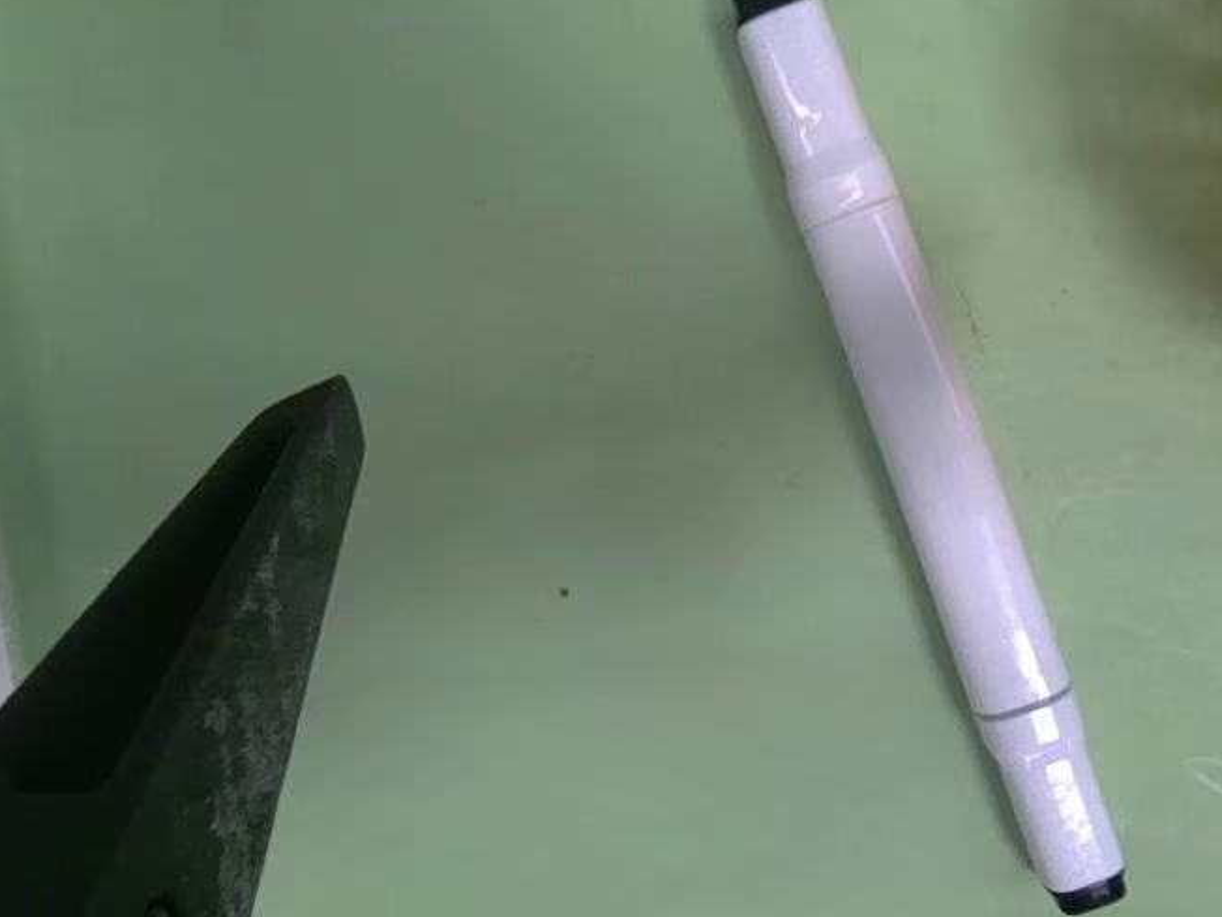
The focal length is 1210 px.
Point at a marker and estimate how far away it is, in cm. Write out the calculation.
Location: (928, 422)
Opposite edges: (883, 460), (981, 425)
Size in the image = √((981 - 883)² + (460 - 425)²) = 104 px
True size ≈ 1.6 cm
Depth = focal length × true size / size in the image = 1210 × 1.6 / 104 = 18.6 cm
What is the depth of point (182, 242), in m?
0.196
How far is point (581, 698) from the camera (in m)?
0.204
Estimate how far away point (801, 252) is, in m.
0.193
